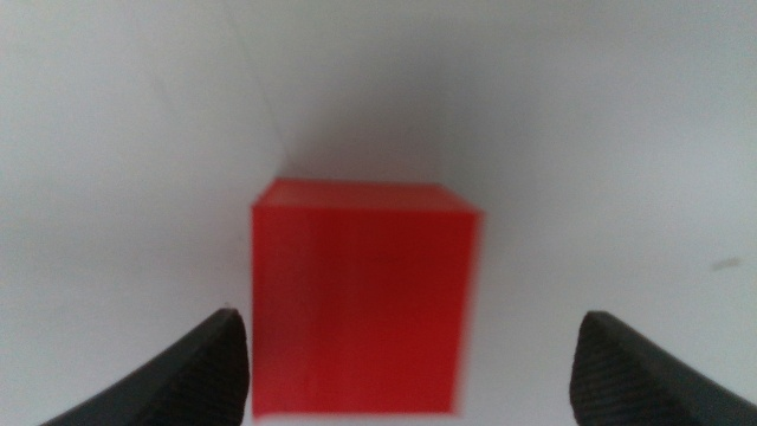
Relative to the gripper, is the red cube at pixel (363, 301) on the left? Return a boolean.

True

